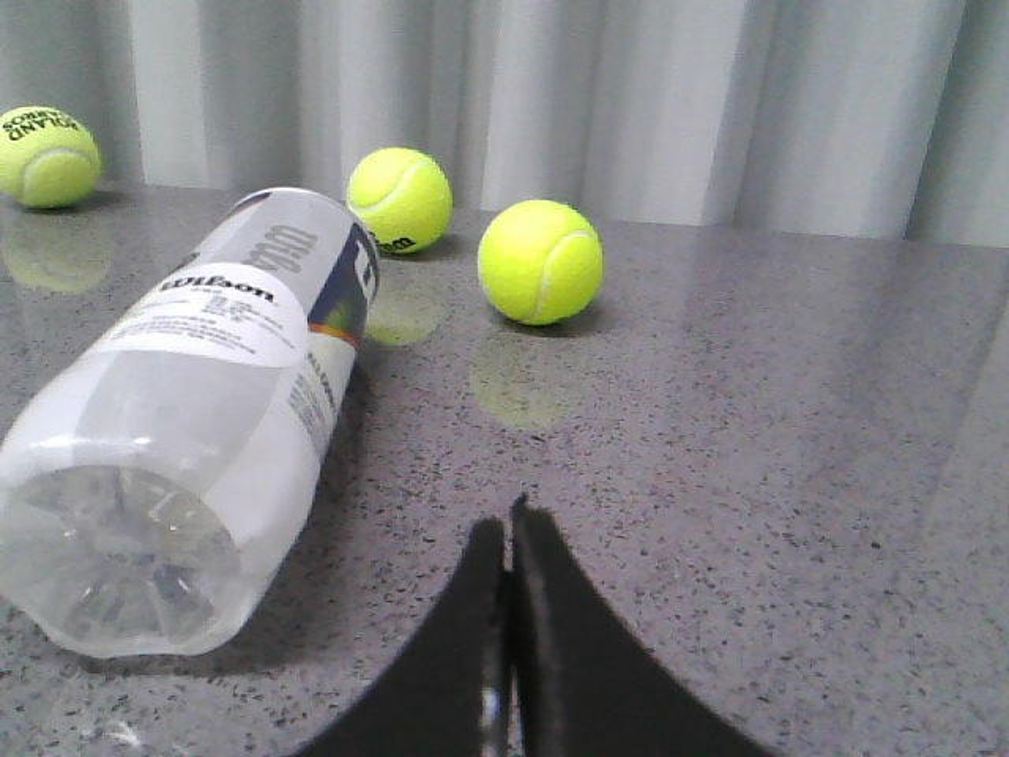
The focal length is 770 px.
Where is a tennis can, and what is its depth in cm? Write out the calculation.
Position in the image: (207, 410)
Edges: (80, 355), (315, 491)
Span in the image = √((315 − 80)² + (491 − 355)²) = 272 px
True span ≈ 7.0 cm
Distance from the camera = focal length × true span ÷ span in the image = 770 × 7.0 ÷ 272 = 19.8 cm
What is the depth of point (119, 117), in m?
0.622
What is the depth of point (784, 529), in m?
0.273
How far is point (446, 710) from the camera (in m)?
0.067
